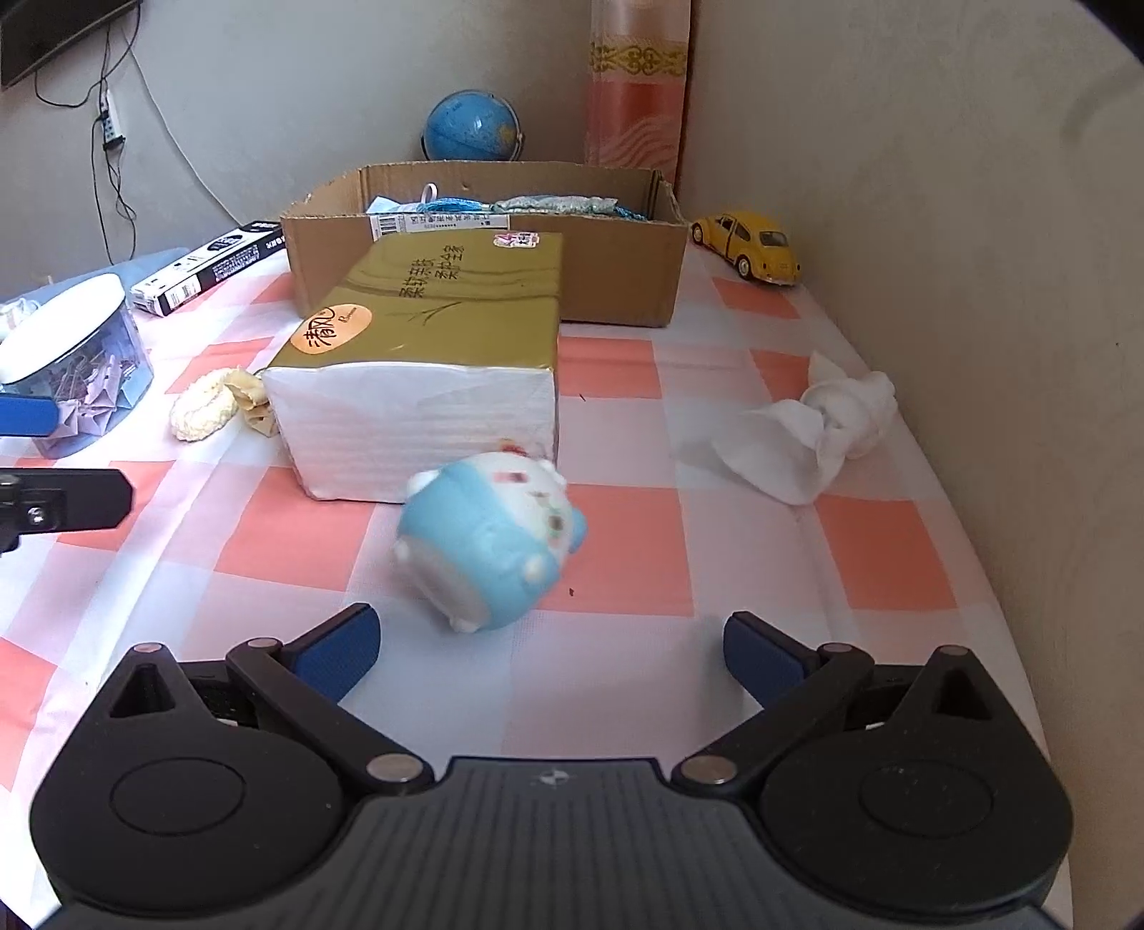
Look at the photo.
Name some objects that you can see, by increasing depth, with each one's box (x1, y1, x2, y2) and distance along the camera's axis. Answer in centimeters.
blue and white toy: [394, 451, 586, 632]; 12.8 cm
crumpled white tissue: [713, 352, 897, 505]; 18.7 cm
cream scrunchie: [170, 368, 238, 441]; 21.3 cm
open cardboard box: [282, 162, 688, 326]; 26.2 cm
yellow toy car: [691, 211, 801, 285]; 34.8 cm
blue globe: [422, 90, 523, 161]; 86.2 cm

